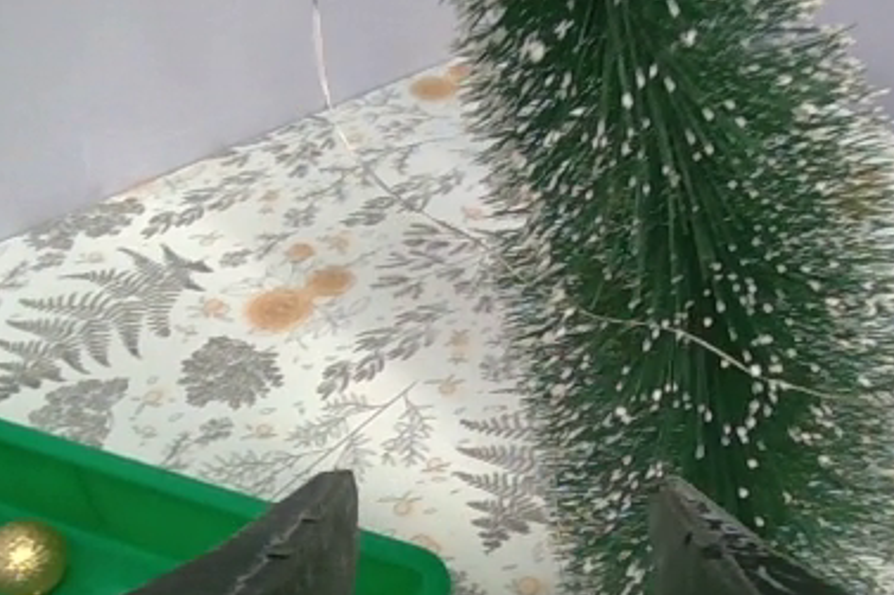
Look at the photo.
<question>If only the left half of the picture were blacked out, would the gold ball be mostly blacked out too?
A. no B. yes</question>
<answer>B. yes</answer>
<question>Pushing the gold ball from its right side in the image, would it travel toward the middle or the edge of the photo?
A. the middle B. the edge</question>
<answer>B. the edge</answer>
